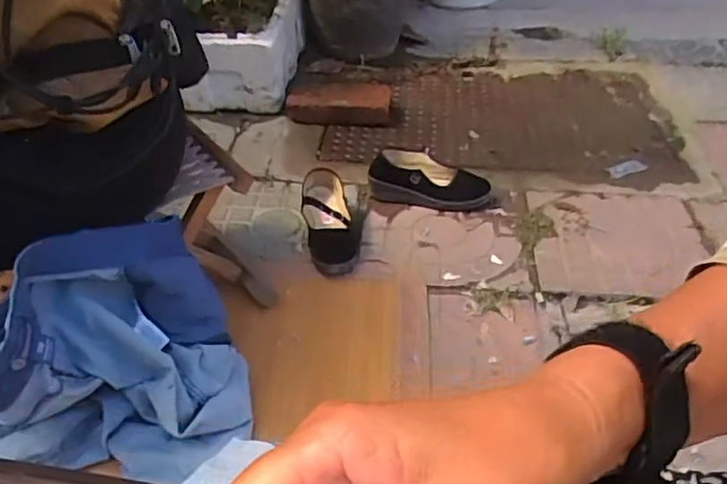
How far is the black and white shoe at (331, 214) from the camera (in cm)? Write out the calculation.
Opposite edges: (320, 167), (343, 274)
True size across the line of sight ≈ 19.5 cm
Size in pixels = √((343 − 320)² + (274 − 167)²) = 109 px
Focal length ≈ 640 px
Distance = focal length × true size / size in pixels = 640 × 19.5 / 109 = 114.5 cm
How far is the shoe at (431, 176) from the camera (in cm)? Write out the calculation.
Opposite edges: (368, 171), (492, 190)
True size across the line of sight ≈ 24.2 cm
Size in pixels = √((492 − 368)² + (190 − 171)²) = 125 px
Distance = focal length × true size / size in pixels = 640 × 24.2 / 125 = 123.9 cm
